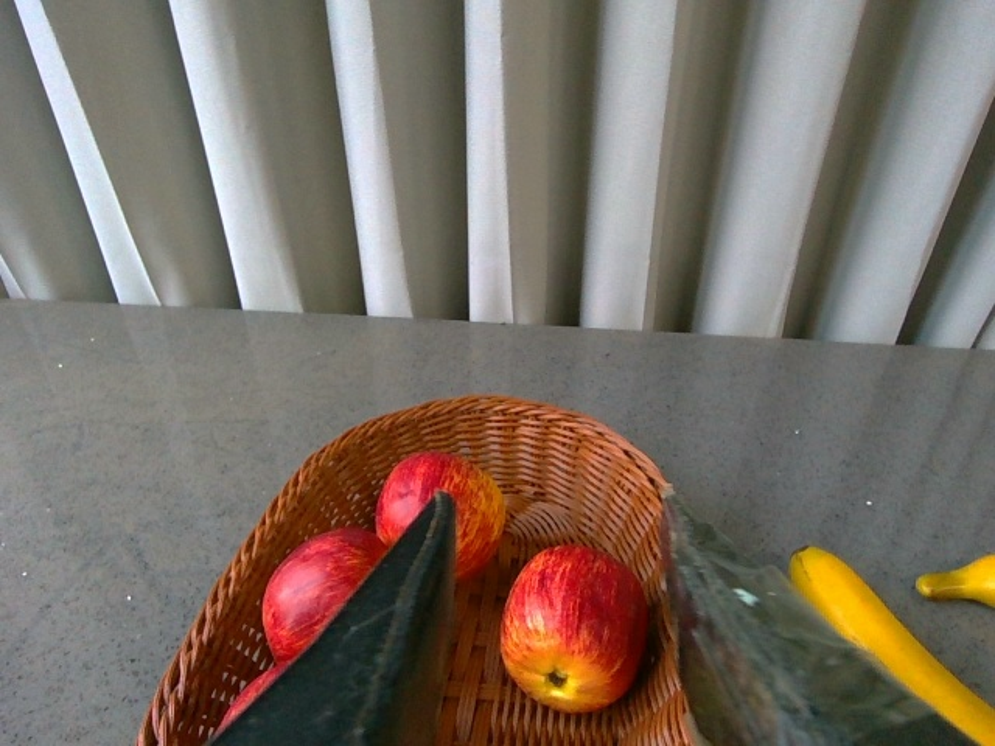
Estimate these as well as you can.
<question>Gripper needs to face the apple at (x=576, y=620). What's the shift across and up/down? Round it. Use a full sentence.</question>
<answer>Lining the jaws up with the apple at (x=576, y=620) requires a translation of 1 inch to the right and 6 inches down.</answer>
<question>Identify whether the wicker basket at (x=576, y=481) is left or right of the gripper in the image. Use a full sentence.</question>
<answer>In the photo, the wicker basket is found to the right of the gripper.</answer>
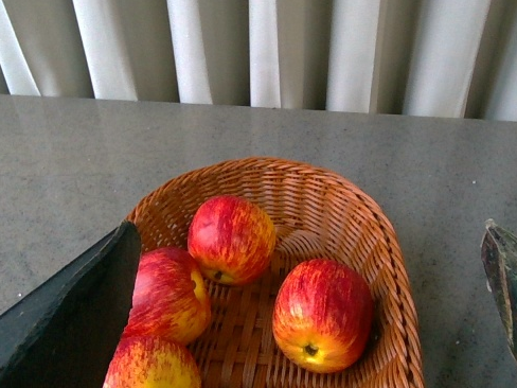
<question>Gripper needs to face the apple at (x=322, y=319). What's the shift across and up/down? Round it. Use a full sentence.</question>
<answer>Lining the jaws up with the apple at (x=322, y=319) requires a translation of 1 inch to the right and 6 inches down.</answer>
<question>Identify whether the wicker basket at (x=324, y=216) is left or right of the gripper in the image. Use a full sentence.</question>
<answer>In the photo, the wicker basket is found to the right of the gripper.</answer>
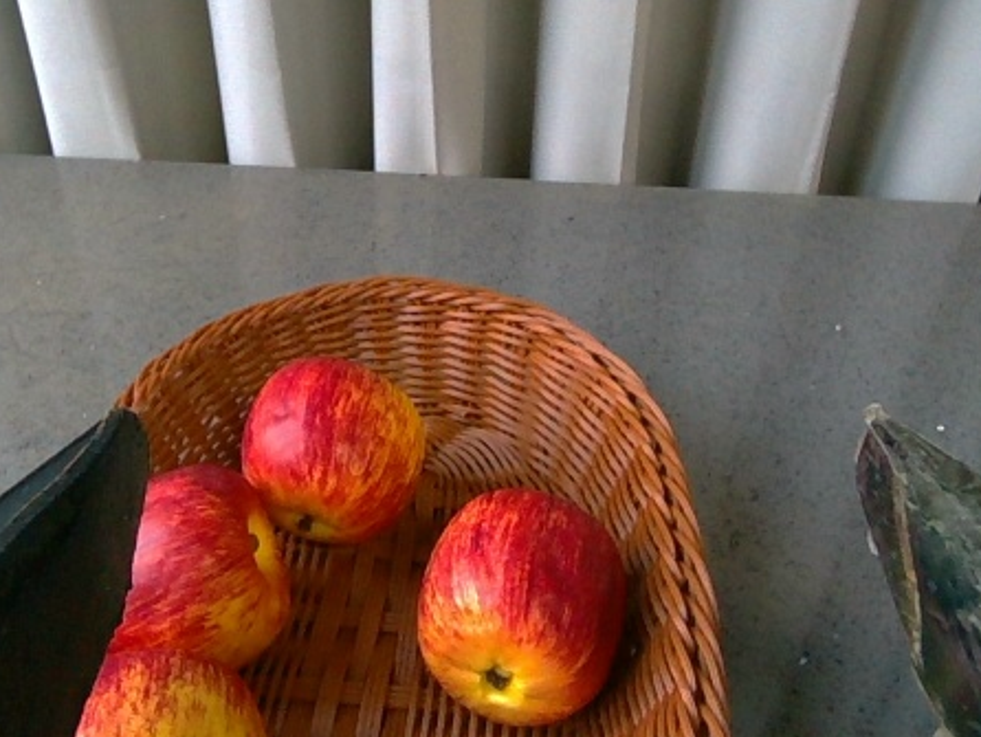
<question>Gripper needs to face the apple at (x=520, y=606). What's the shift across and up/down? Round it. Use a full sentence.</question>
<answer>Lining the jaws up with the apple at (x=520, y=606) requires a translation of 1 inch to the right and 6 inches down.</answer>
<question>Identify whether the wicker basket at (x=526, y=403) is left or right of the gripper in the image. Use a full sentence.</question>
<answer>In the photo, the wicker basket is found to the right of the gripper.</answer>
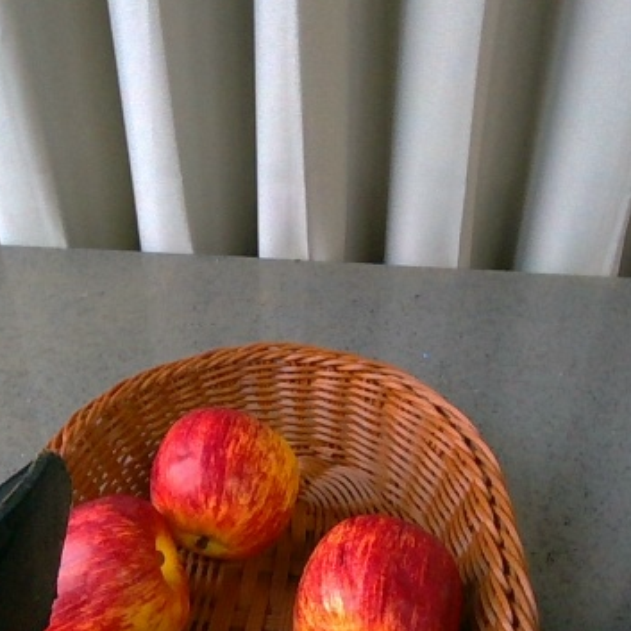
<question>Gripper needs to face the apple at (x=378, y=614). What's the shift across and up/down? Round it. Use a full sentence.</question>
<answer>Lining the jaws up with the apple at (x=378, y=614) requires a translation of 1 inch to the right and 6 inches down.</answer>
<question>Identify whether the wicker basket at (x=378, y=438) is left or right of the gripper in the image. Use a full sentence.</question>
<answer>In the photo, the wicker basket is found to the right of the gripper.</answer>
